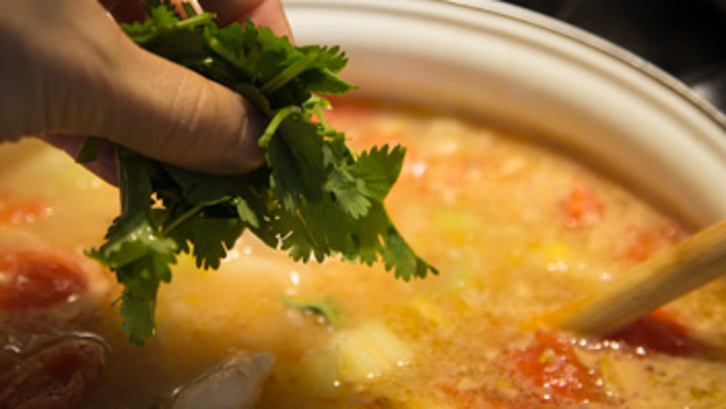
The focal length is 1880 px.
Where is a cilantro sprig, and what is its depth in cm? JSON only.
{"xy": [267, 197], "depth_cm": 46.8}
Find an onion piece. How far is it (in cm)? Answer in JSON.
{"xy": [223, 389], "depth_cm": 49.7}
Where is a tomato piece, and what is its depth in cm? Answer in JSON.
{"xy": [19, 277], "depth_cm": 54.0}
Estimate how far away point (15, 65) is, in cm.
38.5
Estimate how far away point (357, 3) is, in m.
0.58
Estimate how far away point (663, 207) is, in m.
0.57
